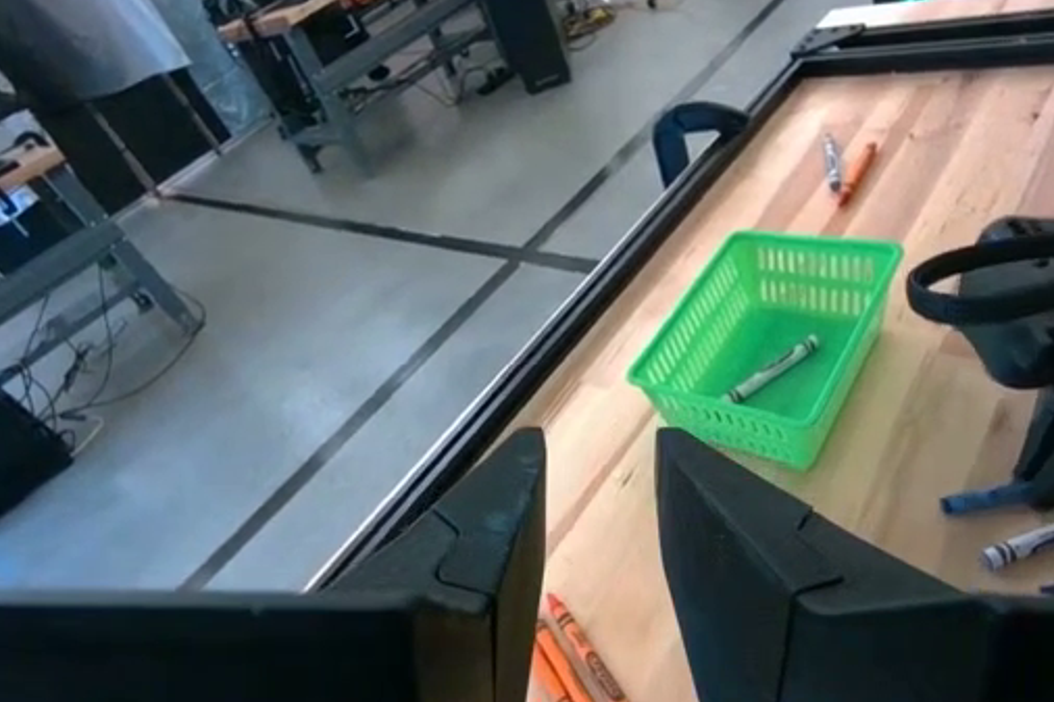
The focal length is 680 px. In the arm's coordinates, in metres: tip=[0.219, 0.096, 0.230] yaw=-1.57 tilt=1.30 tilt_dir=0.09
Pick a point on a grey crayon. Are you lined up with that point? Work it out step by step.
Grey crayon: at (773, 367)
Where the gripper would land if lowered straight down: below the picture
Error right in the picture: about 0.064 m
Error up in the picture: about 0.259 m
Picture right, in the arm's axes = (cos(yaw), sin(yaw)) = (cos(-1.57), sin(-1.57)) = (0.001, -1.000)
Picture up, in the arm's axes = (-sin(yaw), cos(yaw)) = (1.000, 0.001)
Move = error right * picture right + error up * picture up = 0.064 * (0.001, -1.000) + 0.259 * (1.000, 0.001) = (0.259, -0.064) m
Target = tip + move = (0.219, 0.096) + (0.259, -0.064) = (0.478, 0.032) m
Distance to move = sqrt(0.259^2 + (-0.064)^2) = 0.267 m
Lined up (within 0.02 m)? 0.267 >= 0.02, so no
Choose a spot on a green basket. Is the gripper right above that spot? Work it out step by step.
Green basket: at (711, 361)
Where the gripper would land if lowered straight down: below the picture
Error right in the picture: about 0.029 m
Error up in the picture: about 0.283 m
Picture right, in the arm's axes = (cos(yaw), sin(yaw)) = (cos(-1.57), sin(-1.57)) = (0.001, -1.000)
Picture up, in the arm's axes = (-sin(yaw), cos(yaw)) = (1.000, 0.001)
Move = error right * picture right + error up * picture up = 0.029 * (0.001, -1.000) + 0.283 * (1.000, 0.001) = (0.283, -0.029) m
Target = tip + move = (0.219, 0.096) + (0.283, -0.029) = (0.502, 0.067) m
Distance to move = sqrt(0.283^2 + (-0.029)^2) = 0.284 m
Lined up (within 0.02 m)? 0.284 >= 0.02, so no
